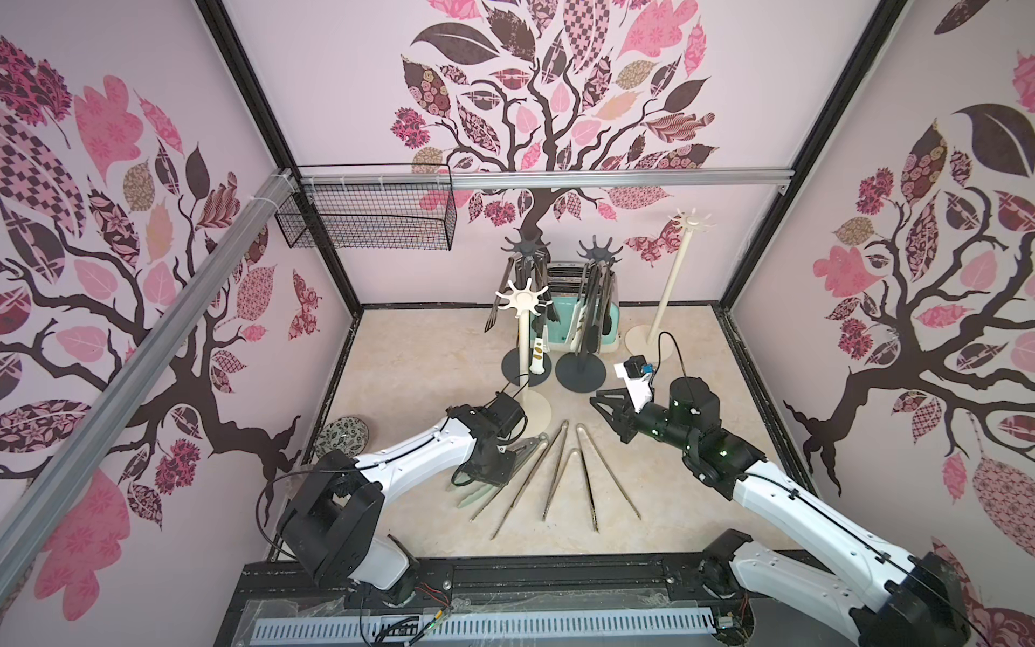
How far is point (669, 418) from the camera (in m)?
0.624
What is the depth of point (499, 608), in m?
0.726
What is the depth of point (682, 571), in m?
0.765
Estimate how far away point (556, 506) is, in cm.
85.8
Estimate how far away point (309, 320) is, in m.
1.024
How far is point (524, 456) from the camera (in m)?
0.909
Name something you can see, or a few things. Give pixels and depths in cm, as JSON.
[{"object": "grey utensil rack", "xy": [585, 371], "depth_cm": 107.1}, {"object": "steel tongs white tips", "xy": [575, 332], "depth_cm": 86.1}, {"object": "steel tongs", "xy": [579, 428], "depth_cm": 96.6}, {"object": "white handled tongs", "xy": [542, 344], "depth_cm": 73.6}, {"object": "short steel tongs", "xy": [575, 451], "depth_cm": 92.5}, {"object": "slim steel tongs", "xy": [557, 462], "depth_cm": 89.5}]
